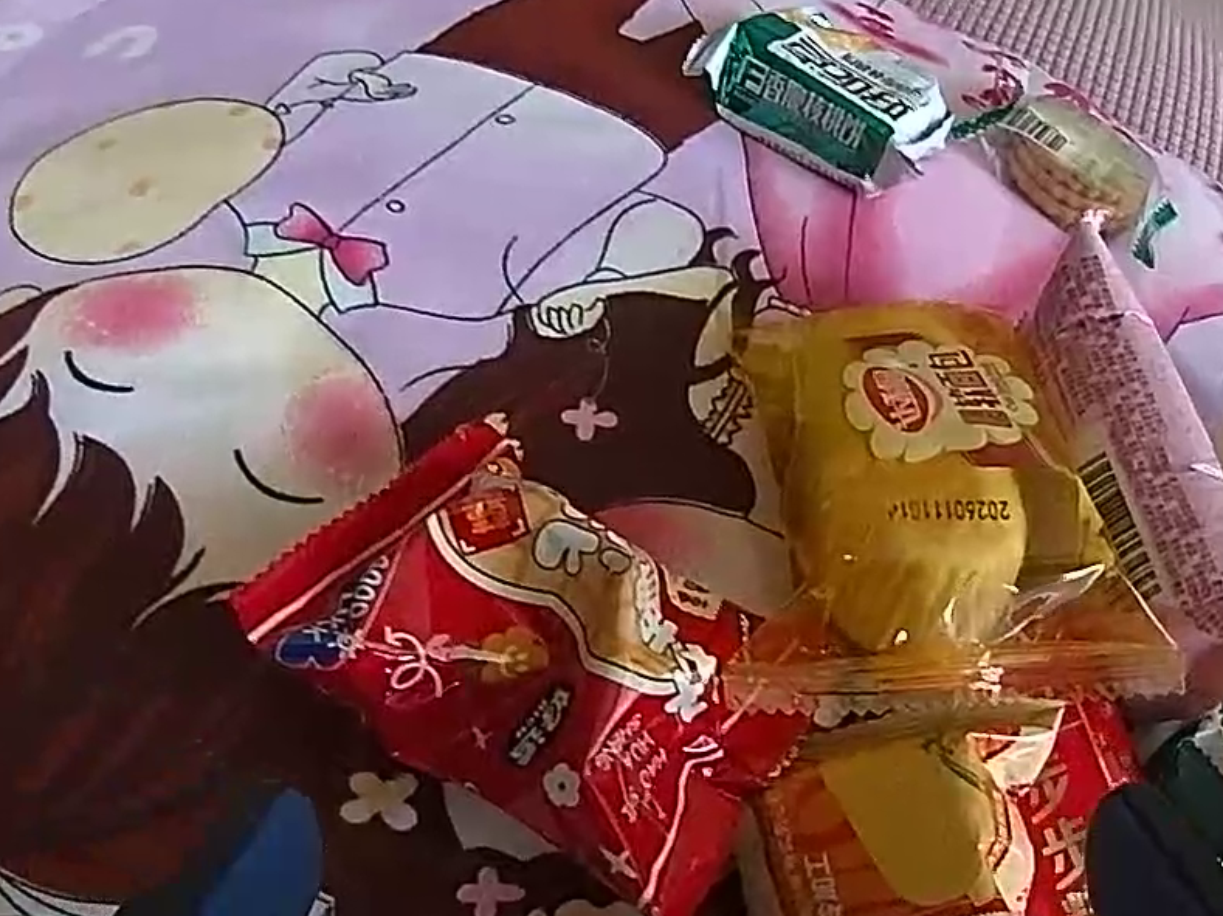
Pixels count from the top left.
Q: Say how far the red crinkled packet seen at x=507, y=643 is from the green snack packet seen at x=817, y=90. I need it in m. A rough figure will do.
A: 0.18 m
Q: narrower than 0.03 m, the red crinkled packet seen at x=507, y=643?
A: no
Q: Depth to the green snack packet seen at x=817, y=90, please. I need it in m. A rough figure will do.
A: 0.24 m
Q: How much length does the red crinkled packet seen at x=507, y=643 have (m)? A rough figure will do.
A: 0.08 m
Q: Depth reading at the red crinkled packet seen at x=507, y=643 (m)? A rough figure will do.
A: 0.14 m
